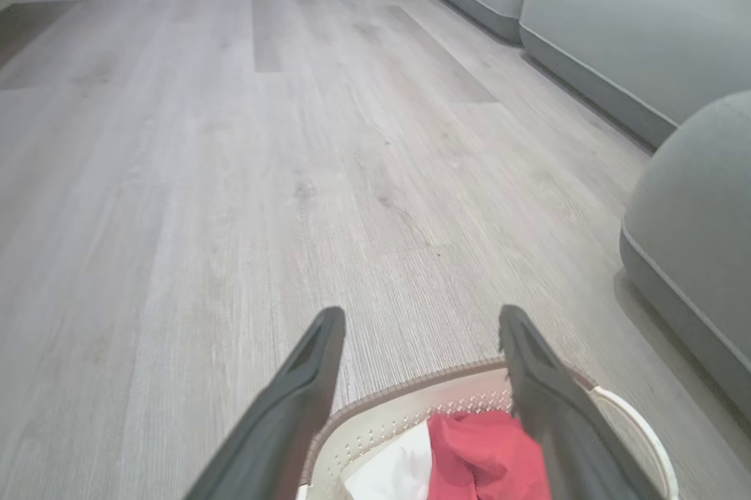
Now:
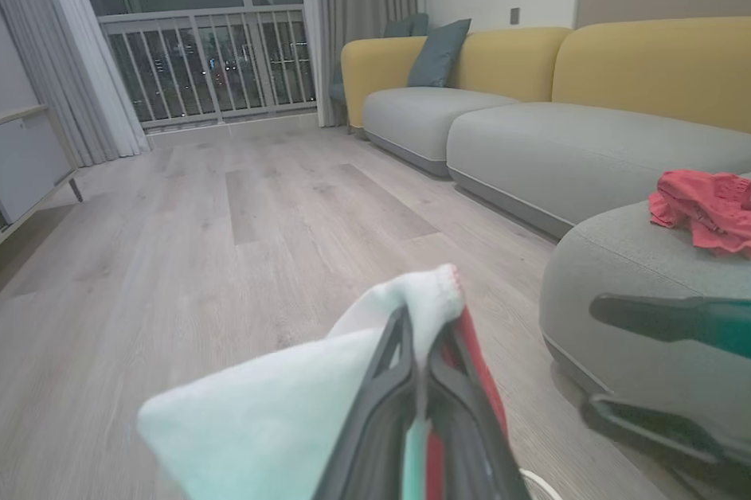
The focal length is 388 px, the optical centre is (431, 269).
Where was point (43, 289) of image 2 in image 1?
[34, 86]
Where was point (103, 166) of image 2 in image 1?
out of view
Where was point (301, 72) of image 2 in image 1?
out of view
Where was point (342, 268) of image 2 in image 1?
[378, 121]
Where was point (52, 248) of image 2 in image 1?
[48, 43]
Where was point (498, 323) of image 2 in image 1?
[556, 218]
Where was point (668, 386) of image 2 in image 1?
out of view
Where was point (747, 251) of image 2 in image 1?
out of view
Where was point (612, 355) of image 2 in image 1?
[731, 277]
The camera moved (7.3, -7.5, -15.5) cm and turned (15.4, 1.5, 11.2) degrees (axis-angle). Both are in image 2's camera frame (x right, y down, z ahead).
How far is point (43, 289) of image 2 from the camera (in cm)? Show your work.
Same point in image 1: (34, 86)
Lens distortion: too large to triangulate
Estimated depth: about 133.2 cm
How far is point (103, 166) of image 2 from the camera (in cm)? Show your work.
Same point in image 1: out of view, so can't triangulate
Estimated depth: about 299.6 cm
